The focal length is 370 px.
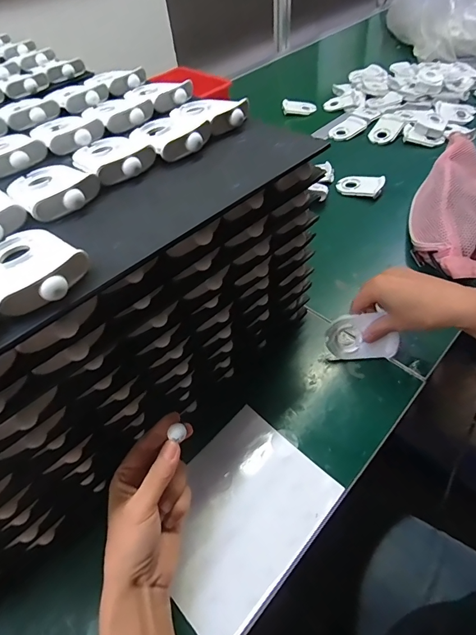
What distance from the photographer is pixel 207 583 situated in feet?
1.09

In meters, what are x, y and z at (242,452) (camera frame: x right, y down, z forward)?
(0.006, 0.152, 0.423)

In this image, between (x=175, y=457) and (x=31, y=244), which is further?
(x=175, y=457)

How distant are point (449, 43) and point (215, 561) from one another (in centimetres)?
129.8

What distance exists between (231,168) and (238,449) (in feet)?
0.98

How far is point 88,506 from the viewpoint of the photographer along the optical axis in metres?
0.37

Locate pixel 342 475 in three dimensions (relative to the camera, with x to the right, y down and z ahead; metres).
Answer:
(0.106, 0.160, 0.379)

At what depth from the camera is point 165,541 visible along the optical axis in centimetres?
31.5

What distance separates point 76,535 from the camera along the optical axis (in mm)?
364

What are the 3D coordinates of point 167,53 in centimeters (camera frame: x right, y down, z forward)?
(-24.8, -93.0, 128.4)

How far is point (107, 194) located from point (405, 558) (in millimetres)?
512

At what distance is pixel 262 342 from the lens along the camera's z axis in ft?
1.57

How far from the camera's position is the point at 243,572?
0.34 metres

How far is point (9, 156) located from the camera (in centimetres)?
33.3

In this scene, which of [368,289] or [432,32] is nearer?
[368,289]

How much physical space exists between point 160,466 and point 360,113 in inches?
35.18

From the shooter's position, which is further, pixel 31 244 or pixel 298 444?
pixel 298 444

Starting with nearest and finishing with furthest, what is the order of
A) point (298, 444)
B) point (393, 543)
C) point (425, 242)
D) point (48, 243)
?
point (48, 243), point (298, 444), point (393, 543), point (425, 242)

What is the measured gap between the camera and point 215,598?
32.4 centimetres

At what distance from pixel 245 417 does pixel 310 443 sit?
79mm

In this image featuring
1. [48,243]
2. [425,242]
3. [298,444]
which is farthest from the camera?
[425,242]

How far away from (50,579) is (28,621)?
0.03 metres

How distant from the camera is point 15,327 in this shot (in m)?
0.22
